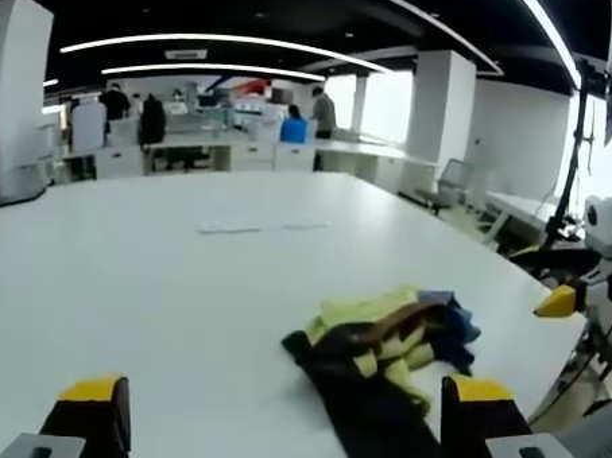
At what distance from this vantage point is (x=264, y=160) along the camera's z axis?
2522 mm

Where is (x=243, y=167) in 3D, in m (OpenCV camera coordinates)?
(-0.546, -0.551, 2.458)

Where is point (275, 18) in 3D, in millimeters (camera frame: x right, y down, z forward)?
(-384, -3360, 3603)

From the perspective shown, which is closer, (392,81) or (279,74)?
(392,81)

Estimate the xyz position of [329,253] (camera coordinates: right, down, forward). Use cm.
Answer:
(4.5, 4.7, 54.6)

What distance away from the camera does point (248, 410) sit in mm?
219

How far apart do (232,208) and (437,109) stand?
169.34 inches

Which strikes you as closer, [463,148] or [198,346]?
[198,346]

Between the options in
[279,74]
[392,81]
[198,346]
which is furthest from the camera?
[279,74]

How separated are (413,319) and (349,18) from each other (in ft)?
14.996

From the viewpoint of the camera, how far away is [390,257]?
56.2cm

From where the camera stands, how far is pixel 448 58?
11.613 feet

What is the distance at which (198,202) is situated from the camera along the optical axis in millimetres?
745

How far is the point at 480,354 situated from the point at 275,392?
28.3cm

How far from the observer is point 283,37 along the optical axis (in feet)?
14.914

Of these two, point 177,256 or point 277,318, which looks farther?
point 177,256

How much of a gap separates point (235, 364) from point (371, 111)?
242.78 inches

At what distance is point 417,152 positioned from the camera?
433.2cm

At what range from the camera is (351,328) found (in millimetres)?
279

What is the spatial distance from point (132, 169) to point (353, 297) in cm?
226.1

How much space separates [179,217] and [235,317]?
1.250ft

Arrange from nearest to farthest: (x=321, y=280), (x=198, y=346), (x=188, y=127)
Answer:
(x=198, y=346), (x=321, y=280), (x=188, y=127)

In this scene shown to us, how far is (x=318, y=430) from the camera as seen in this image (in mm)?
208
